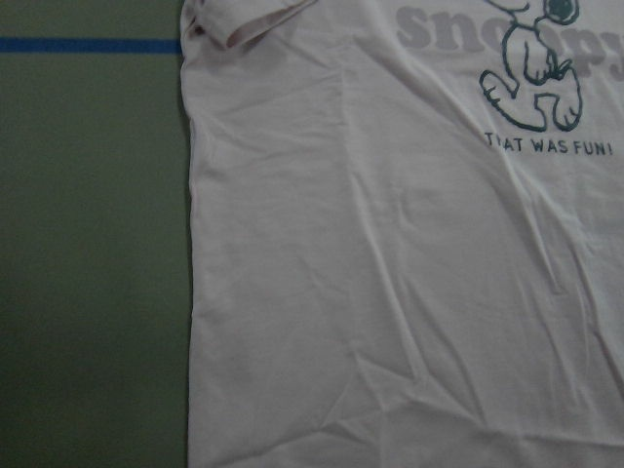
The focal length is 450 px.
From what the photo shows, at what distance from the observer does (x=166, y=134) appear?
26.2 cm

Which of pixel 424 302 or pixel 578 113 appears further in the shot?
pixel 578 113

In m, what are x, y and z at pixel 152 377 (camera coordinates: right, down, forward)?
(-0.082, 0.072, 0.232)

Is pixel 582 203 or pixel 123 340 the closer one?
pixel 123 340

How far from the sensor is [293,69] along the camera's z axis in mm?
288

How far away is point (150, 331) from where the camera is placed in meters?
0.236

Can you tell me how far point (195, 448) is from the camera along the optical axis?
0.750 ft

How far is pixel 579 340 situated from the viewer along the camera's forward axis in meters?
0.283

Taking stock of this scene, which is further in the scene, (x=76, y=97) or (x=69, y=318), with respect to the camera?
(x=76, y=97)

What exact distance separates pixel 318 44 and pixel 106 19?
0.128m

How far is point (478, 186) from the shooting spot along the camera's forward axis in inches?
11.46

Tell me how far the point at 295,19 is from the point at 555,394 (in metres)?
0.285

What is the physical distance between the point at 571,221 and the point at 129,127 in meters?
0.285

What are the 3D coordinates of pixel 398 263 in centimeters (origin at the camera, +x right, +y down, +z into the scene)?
(5.1, 1.6, 26.9)

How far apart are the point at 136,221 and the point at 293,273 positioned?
0.090m

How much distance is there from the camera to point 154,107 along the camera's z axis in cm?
26.4

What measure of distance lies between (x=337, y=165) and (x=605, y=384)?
8.44 inches

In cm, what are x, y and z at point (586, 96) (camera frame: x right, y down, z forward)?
(19.9, -10.2, 32.8)

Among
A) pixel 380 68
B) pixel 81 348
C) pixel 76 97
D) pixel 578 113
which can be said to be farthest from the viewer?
pixel 578 113

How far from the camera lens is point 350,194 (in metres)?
0.271

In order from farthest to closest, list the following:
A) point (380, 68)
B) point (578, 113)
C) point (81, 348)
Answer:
point (578, 113), point (380, 68), point (81, 348)

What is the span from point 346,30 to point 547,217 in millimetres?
179

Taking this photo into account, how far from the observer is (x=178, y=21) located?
0.278 meters
